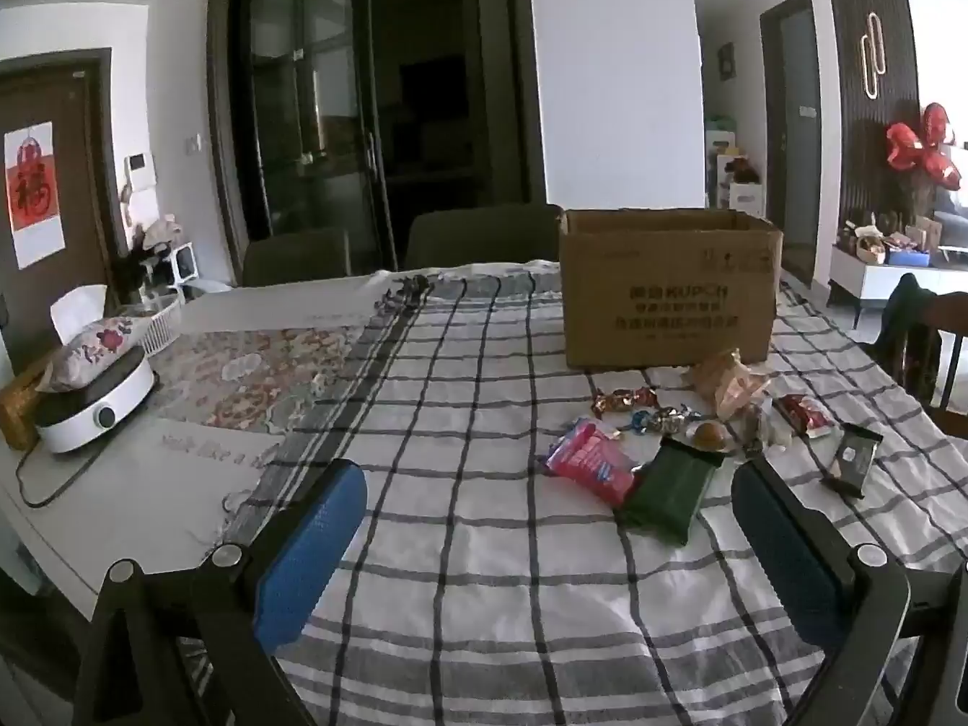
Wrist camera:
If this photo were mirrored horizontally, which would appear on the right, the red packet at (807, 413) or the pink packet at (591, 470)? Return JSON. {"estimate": "the pink packet"}
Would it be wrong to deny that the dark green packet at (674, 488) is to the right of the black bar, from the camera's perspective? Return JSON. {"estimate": "no"}
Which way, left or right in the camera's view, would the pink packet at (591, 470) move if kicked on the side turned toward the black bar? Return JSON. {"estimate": "left"}
